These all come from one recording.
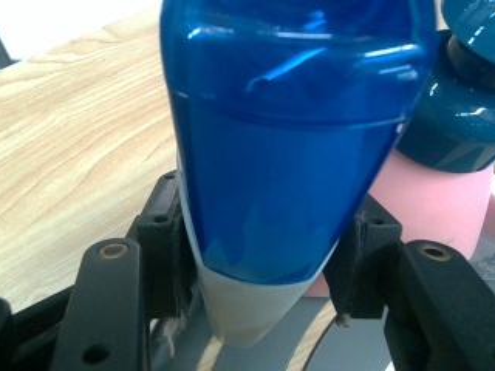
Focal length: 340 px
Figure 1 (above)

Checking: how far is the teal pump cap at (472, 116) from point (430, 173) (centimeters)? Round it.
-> 2 centimetres
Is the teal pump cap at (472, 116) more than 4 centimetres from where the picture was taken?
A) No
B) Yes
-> B
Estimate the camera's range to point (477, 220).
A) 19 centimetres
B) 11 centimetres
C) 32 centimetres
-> B
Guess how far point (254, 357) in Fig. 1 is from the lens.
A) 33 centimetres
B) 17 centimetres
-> B
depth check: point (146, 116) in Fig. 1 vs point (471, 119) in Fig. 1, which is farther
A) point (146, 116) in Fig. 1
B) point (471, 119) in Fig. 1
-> A
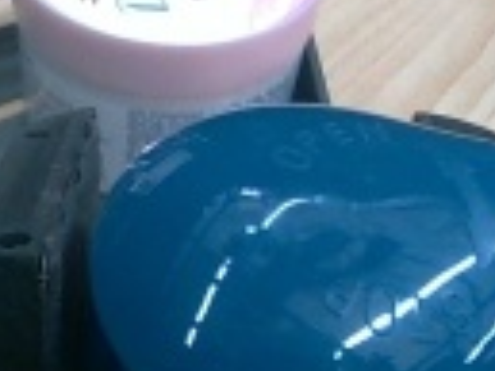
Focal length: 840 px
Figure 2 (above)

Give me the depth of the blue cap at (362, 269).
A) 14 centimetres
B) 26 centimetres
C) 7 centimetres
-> C
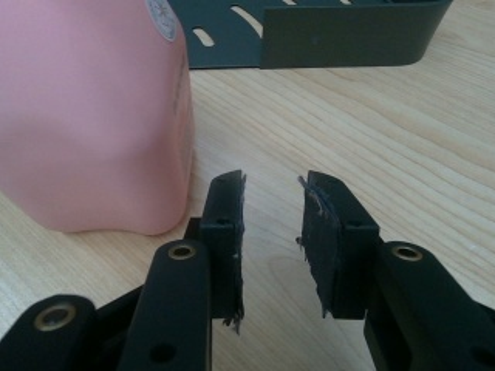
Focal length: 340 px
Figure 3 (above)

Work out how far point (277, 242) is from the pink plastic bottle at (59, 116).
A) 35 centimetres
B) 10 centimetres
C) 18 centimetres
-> B
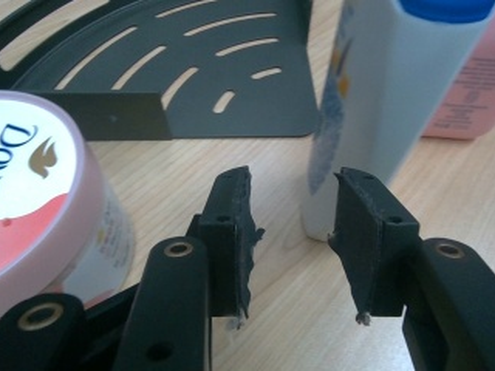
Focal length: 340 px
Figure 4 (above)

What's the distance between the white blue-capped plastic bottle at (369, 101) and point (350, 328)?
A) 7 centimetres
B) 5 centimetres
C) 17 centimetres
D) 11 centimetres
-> D
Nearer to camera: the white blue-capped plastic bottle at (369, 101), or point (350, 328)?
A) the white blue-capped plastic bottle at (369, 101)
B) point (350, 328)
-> A
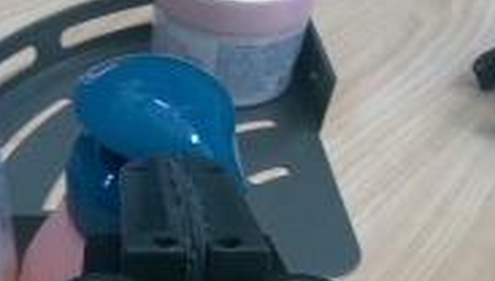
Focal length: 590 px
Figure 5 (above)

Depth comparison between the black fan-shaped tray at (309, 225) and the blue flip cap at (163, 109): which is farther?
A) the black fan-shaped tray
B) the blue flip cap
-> A
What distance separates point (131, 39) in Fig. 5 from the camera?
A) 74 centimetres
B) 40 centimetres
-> B
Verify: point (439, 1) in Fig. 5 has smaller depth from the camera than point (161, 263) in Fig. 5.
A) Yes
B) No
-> B
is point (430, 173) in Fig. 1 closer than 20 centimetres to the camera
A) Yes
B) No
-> A
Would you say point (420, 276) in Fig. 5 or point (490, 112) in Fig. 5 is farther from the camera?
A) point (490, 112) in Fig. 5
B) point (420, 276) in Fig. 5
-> A
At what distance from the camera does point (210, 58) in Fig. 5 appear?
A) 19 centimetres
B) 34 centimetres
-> B
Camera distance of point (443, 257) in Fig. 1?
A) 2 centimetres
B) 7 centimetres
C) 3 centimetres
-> B
